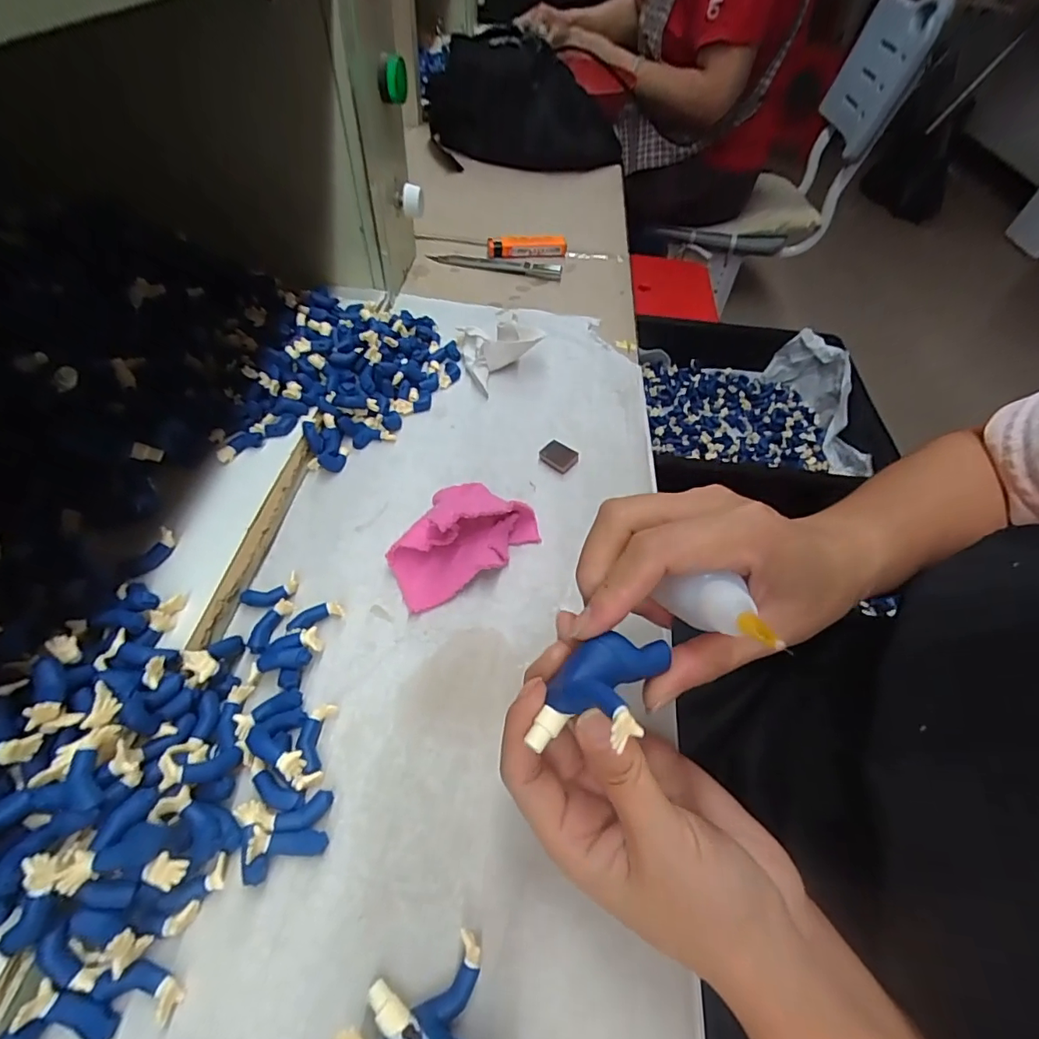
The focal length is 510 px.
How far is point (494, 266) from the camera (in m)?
0.50
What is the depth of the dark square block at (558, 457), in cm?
34.5
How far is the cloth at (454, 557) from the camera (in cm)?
28.4
